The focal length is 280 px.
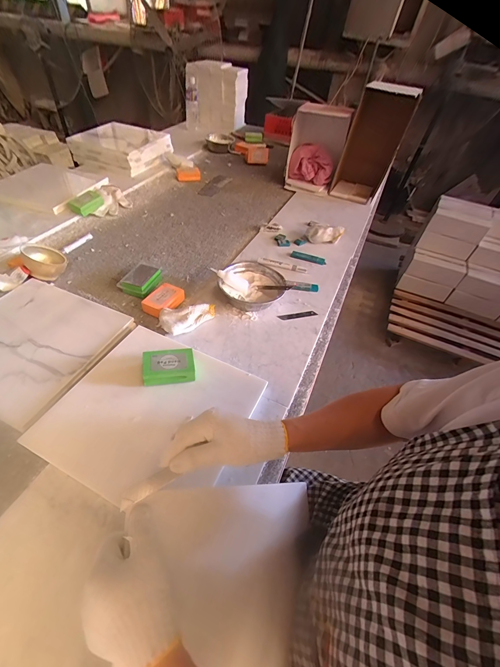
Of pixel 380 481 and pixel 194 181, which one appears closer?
pixel 380 481

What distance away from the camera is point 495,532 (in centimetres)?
17.5

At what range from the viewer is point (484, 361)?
5.658ft

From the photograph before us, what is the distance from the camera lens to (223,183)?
4.031 feet

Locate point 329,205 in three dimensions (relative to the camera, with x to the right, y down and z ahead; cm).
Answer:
(29.1, -46.7, 119.6)

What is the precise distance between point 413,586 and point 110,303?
0.71 m

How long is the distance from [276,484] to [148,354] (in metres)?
0.31

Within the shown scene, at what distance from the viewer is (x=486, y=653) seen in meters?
0.14

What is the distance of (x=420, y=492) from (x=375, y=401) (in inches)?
6.43

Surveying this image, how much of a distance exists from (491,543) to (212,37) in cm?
280.8

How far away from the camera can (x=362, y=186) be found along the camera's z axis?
4.414 ft

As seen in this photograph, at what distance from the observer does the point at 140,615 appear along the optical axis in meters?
0.20

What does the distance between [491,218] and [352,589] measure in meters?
2.41

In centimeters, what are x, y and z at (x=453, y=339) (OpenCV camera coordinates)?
(121.1, 6.6, 184.7)

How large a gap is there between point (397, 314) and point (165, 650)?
80.34 inches

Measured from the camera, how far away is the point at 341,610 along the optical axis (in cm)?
21.0

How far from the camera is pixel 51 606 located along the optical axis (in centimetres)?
27.4

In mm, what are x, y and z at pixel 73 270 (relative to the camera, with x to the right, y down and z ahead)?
(-474, -157, 747)

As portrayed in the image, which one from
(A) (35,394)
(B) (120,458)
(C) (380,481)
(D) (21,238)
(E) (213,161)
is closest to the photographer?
(C) (380,481)

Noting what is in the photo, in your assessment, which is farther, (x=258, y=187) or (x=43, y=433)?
(x=258, y=187)

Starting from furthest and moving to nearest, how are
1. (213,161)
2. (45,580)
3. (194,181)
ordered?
(213,161), (194,181), (45,580)

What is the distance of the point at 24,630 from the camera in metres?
0.26

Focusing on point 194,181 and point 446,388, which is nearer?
point 446,388
